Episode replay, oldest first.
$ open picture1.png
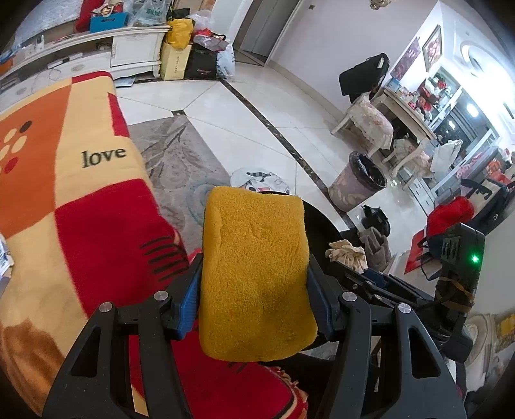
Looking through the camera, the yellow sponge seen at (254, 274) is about 0.1 m away.
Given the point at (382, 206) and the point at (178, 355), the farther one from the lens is the point at (382, 206).
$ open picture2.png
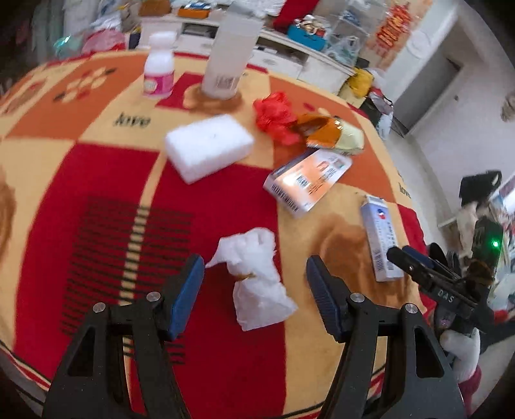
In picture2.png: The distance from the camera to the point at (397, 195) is 0.3 m.
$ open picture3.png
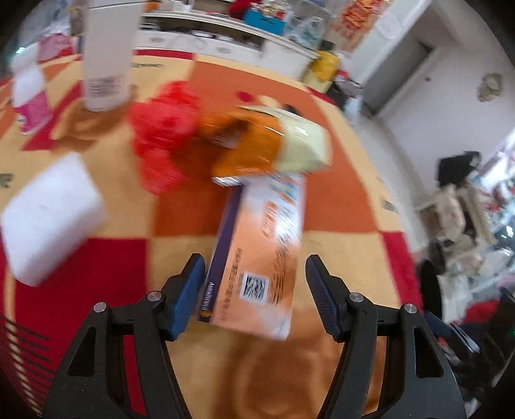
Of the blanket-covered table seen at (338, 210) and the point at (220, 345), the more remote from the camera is the blanket-covered table seen at (338, 210).
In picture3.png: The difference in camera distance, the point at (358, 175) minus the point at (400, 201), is -1.2 m.
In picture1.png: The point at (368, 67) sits 1.2 m from the camera.
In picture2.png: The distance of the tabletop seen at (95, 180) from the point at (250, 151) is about 0.2 m.
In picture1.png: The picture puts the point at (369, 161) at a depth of 1.1 m.
